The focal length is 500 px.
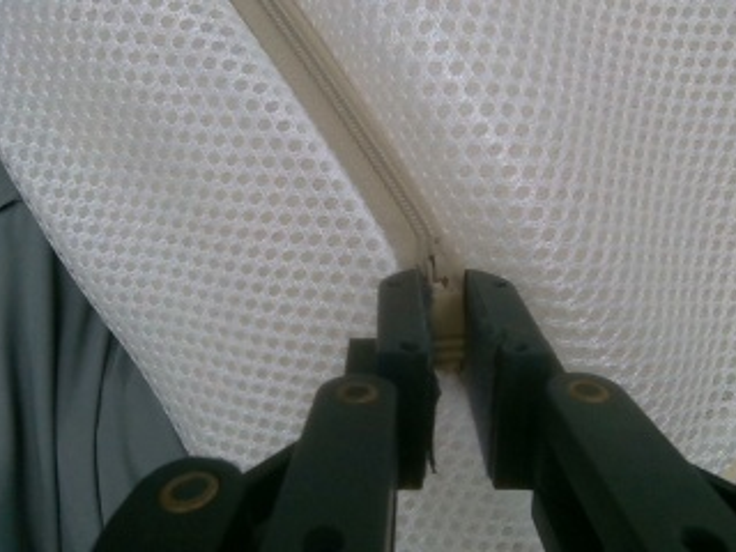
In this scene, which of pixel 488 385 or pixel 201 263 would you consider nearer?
pixel 488 385

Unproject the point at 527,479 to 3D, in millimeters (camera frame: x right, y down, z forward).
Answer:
(24, 31, 74)

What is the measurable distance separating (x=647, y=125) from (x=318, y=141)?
0.234ft

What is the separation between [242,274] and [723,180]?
0.351 ft

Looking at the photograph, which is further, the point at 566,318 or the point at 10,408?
the point at 10,408

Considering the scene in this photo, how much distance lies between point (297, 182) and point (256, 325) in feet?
0.094

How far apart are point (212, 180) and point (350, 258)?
0.031 metres

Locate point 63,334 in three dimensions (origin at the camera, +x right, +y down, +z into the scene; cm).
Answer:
(-13.3, 2.6, 22.5)

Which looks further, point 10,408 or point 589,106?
point 10,408

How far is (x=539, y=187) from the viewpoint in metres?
0.106

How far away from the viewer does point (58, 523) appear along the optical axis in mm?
212

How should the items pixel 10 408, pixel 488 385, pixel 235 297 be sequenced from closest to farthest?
pixel 488 385
pixel 235 297
pixel 10 408

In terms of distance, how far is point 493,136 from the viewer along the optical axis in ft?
0.358

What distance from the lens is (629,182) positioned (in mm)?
104

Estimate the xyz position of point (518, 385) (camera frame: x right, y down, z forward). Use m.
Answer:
(0.022, 0.016, 0.072)

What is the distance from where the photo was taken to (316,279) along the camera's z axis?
0.314 ft

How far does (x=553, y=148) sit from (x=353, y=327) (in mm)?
58

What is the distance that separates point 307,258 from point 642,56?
0.275 feet

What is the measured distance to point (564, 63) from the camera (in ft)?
0.322

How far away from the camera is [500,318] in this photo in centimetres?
8.0

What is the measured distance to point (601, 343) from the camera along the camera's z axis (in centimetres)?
10.3

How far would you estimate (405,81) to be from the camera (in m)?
0.098

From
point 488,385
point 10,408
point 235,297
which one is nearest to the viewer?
point 488,385
